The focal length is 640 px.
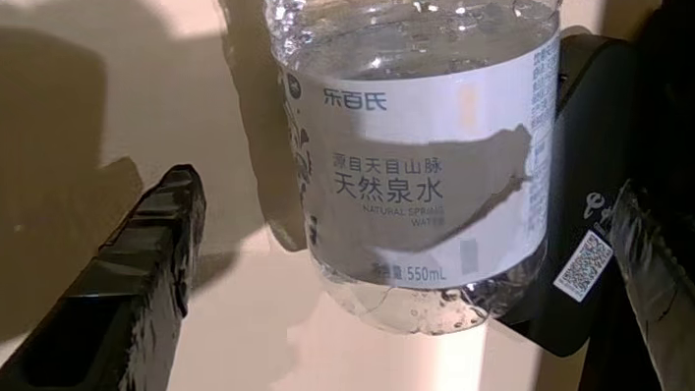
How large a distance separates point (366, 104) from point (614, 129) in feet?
0.46

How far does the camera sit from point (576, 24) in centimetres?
23.7

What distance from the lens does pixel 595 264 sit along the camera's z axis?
0.849ft

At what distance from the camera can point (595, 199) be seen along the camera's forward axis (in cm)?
24.4

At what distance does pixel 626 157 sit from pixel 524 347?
10.9 centimetres

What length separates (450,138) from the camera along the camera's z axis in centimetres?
13.9

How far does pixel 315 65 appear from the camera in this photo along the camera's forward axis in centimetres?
14.3

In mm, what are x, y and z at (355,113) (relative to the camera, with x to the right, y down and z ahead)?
(2, -18, 141)

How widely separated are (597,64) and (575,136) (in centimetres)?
2.5

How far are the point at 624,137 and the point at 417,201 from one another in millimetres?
136

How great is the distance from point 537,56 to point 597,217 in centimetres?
12.4

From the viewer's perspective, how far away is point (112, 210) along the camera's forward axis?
6.70 inches

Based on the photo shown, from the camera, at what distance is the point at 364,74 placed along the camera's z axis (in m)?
0.14

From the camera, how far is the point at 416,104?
136 mm

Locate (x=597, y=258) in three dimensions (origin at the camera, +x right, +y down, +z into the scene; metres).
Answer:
(0.103, 0.026, 0.257)

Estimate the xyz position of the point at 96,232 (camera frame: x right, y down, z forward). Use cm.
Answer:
(-6.8, 1.0, 17.1)

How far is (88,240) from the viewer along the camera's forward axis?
0.17m
